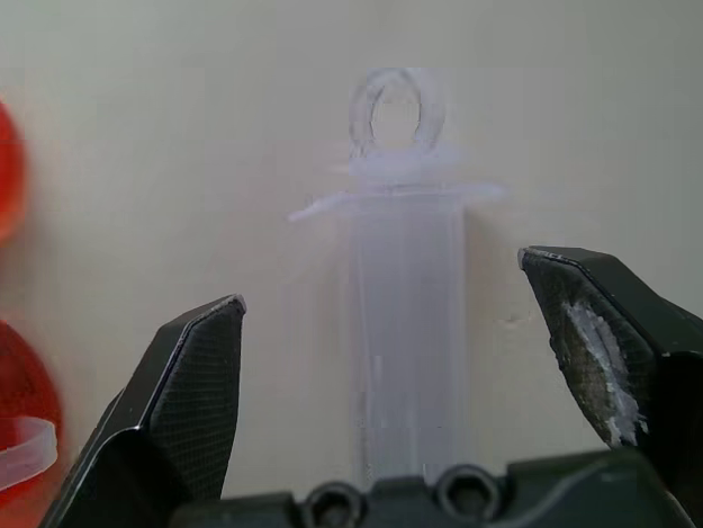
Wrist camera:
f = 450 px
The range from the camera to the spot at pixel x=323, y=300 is 5.3 inches.
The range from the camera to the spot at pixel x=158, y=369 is 2.7 inches.
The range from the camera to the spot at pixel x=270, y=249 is 5.7 inches.
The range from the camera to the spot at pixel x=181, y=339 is 2.9 inches.
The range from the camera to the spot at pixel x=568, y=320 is 3.3 inches.
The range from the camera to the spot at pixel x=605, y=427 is 2.9 inches.
